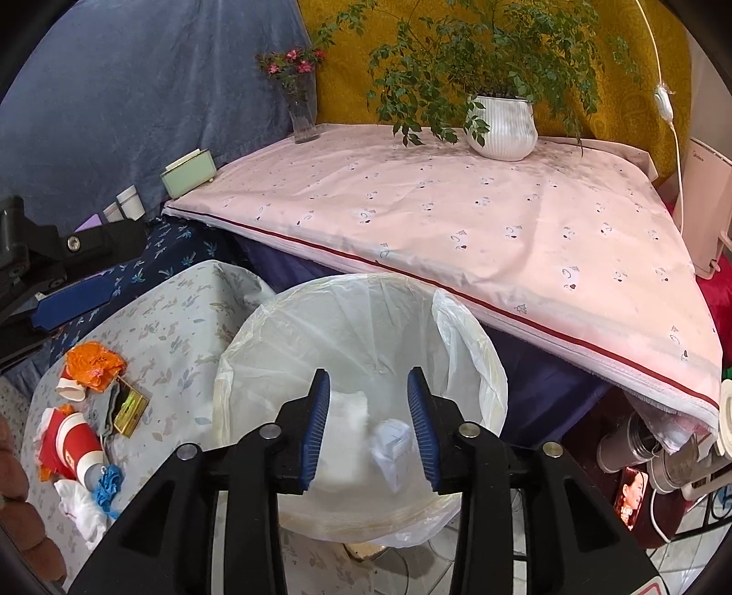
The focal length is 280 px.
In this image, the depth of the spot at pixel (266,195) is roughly 47.0 cm.
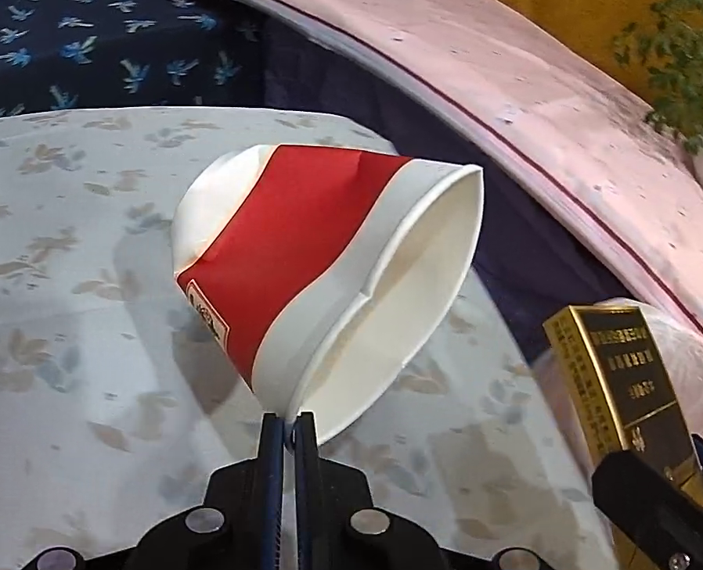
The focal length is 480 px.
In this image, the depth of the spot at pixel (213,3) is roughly 60.5 cm.
